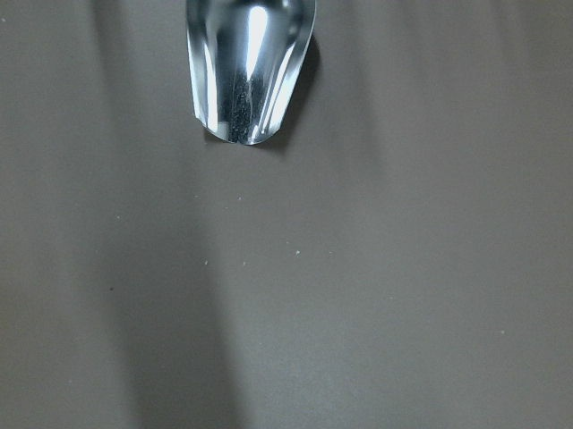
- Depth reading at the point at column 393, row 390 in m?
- roughly 0.348 m
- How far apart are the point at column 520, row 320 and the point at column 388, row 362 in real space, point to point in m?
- roughly 0.117 m
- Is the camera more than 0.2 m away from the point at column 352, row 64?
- yep
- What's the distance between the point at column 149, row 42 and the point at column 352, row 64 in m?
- roughly 0.169 m
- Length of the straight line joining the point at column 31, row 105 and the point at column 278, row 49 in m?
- roughly 0.210 m
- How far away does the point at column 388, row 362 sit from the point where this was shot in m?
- roughly 0.347 m
